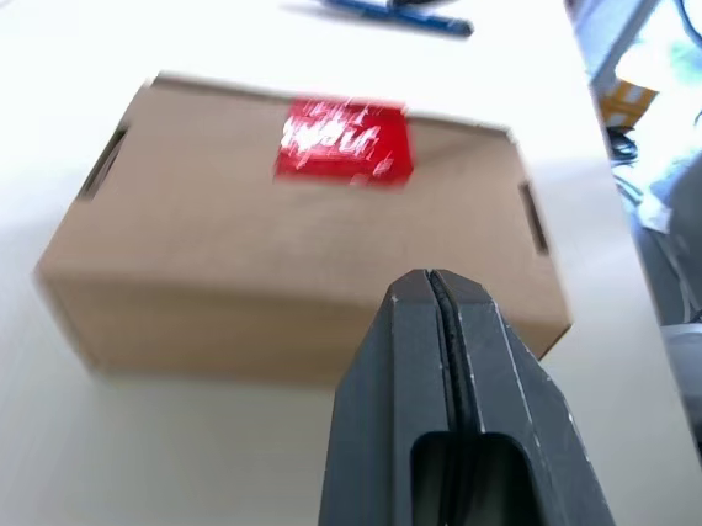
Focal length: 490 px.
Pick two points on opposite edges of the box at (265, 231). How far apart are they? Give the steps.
True span: about 15.8 cm
Edge pixels: (64, 218), (547, 251)
Span in the image = sqrt((547 - 64)^2 + (251 - 218)^2) = 484 px
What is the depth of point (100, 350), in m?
0.166
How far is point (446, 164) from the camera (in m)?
0.197
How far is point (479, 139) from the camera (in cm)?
21.1
